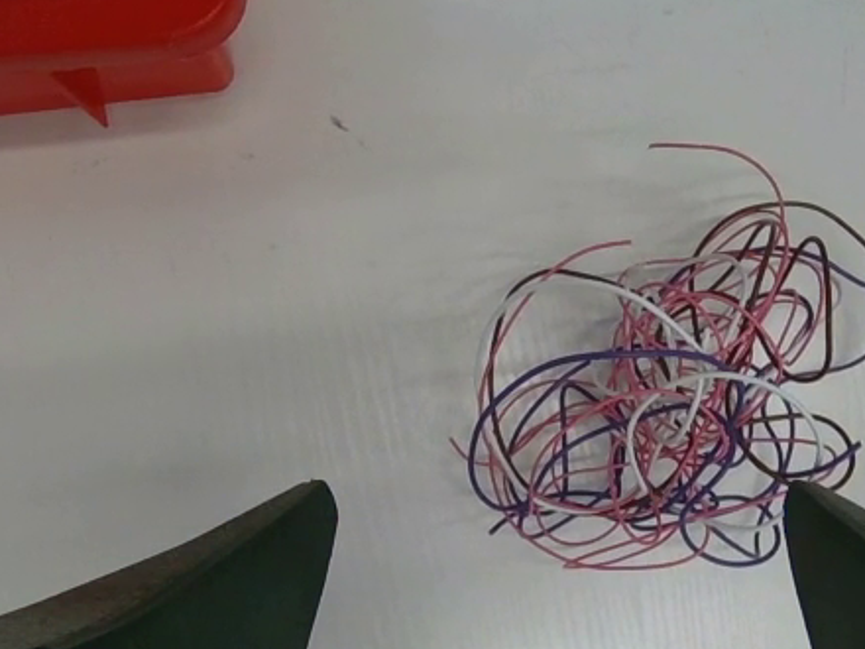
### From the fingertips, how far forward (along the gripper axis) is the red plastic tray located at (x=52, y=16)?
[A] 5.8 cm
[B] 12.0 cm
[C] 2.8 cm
B

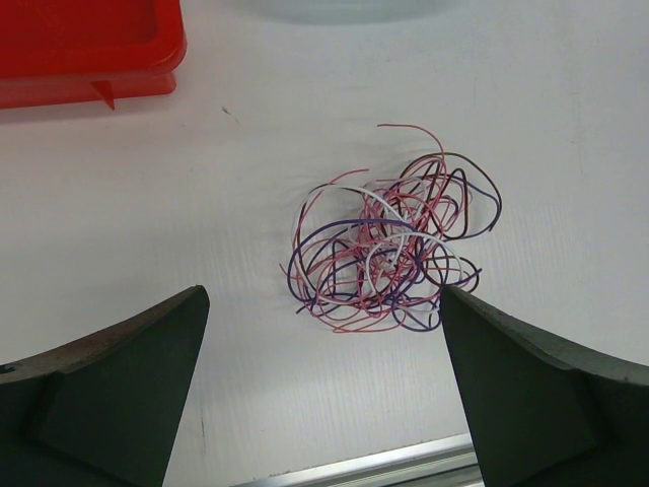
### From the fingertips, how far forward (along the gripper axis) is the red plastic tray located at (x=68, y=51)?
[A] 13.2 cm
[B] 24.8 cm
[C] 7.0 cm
A

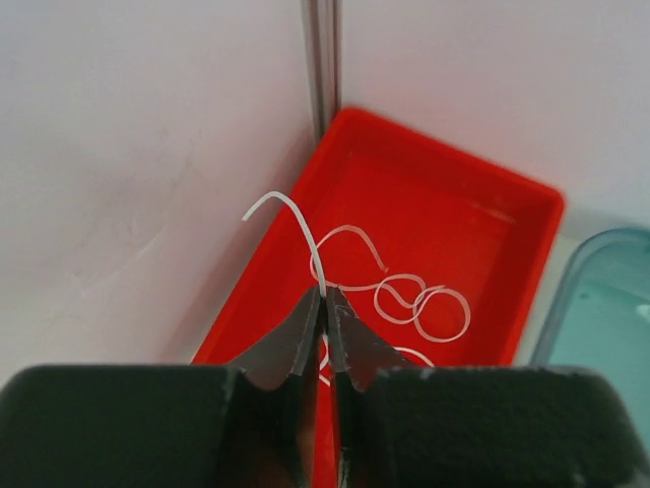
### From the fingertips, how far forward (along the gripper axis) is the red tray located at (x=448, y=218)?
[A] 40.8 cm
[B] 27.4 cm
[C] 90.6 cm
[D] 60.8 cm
B

